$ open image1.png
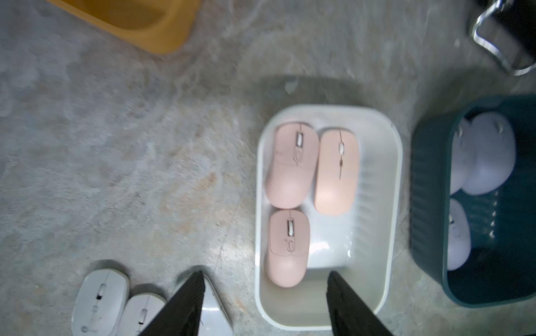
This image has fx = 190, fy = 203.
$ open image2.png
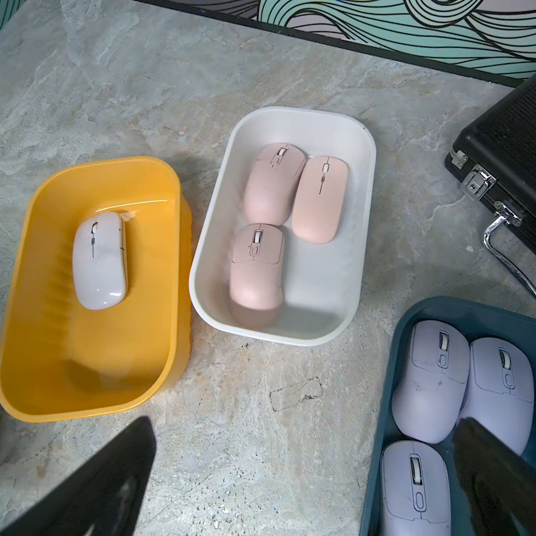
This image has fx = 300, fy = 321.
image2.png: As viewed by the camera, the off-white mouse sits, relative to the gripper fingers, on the left.
